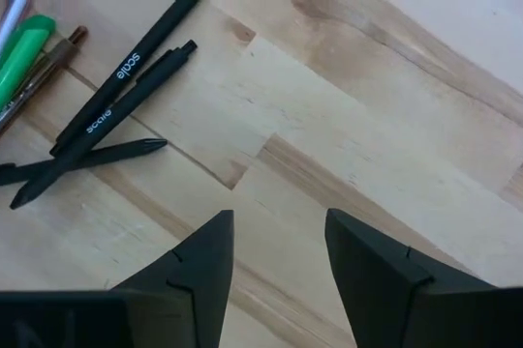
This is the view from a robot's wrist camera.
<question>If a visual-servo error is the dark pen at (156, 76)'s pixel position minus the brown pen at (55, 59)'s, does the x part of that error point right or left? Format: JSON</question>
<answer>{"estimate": "right"}</answer>
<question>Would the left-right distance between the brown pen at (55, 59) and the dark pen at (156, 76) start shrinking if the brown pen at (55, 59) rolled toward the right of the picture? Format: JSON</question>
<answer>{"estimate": "yes"}</answer>
